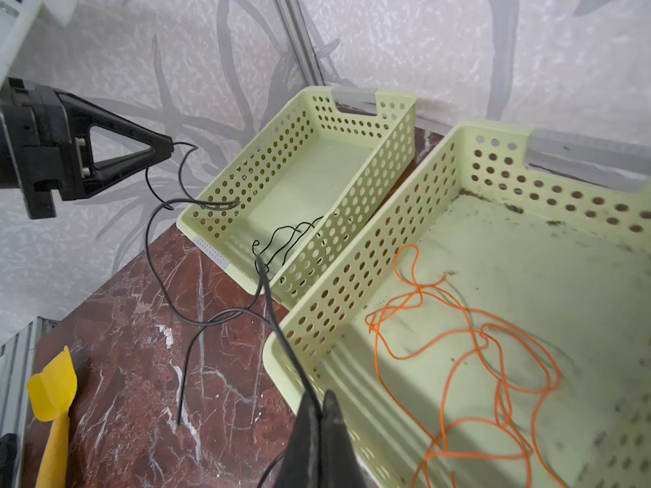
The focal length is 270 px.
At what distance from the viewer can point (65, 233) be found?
1.594 ft

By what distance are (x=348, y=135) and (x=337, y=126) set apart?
2.4 cm

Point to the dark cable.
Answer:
(286, 343)

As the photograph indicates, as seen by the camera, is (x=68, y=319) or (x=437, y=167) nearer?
(x=437, y=167)

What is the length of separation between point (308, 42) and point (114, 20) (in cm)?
32.5

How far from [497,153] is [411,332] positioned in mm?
187

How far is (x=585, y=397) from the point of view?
20.6 centimetres

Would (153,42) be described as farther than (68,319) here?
No

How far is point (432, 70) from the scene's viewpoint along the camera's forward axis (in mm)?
401

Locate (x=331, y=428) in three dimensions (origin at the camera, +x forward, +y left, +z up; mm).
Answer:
(73, -2, -46)

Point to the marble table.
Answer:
[124,338]

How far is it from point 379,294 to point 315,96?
32.1cm

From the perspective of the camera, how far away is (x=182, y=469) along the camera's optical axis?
0.903 ft

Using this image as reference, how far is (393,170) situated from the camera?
1.183ft

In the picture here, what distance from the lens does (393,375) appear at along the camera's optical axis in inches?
10.01

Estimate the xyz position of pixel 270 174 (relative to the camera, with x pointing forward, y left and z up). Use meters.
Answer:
(0.457, 0.093, 0.108)

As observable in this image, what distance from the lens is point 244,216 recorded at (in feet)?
1.471

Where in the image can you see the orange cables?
[479,325]

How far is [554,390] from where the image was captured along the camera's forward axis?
214mm

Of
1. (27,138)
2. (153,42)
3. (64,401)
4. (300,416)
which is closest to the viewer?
(300,416)
